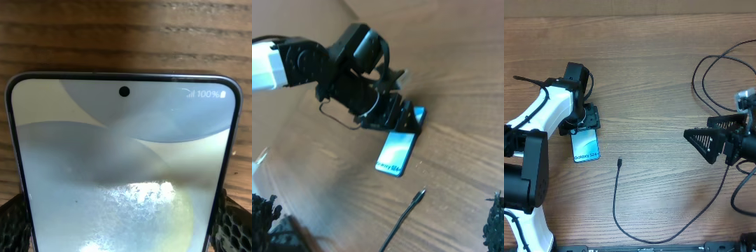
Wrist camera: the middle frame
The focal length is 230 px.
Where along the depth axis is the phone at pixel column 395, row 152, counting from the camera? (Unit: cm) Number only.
47.5
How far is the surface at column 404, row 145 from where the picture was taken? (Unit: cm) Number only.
47.0
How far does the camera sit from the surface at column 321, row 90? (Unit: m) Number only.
0.354
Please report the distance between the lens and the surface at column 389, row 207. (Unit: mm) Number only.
435
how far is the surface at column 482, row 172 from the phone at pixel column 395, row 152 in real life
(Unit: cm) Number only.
17.8
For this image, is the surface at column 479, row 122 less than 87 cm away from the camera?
yes
